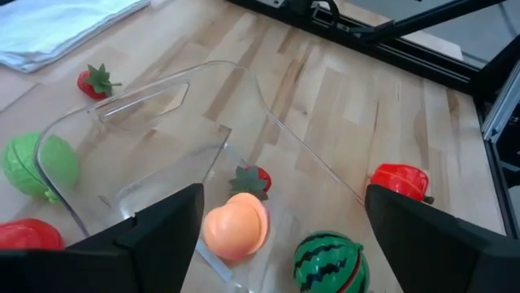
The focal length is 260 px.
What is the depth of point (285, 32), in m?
0.477
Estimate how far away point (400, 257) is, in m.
0.085
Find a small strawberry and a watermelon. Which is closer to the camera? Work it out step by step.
Small strawberry: pixel (94, 85), depth ≈ 29.3 cm
Watermelon: pixel (329, 265), depth ≈ 20.0 cm
Compare the depths: 20.0 < 29.3
Answer: watermelon
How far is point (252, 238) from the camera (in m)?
0.221
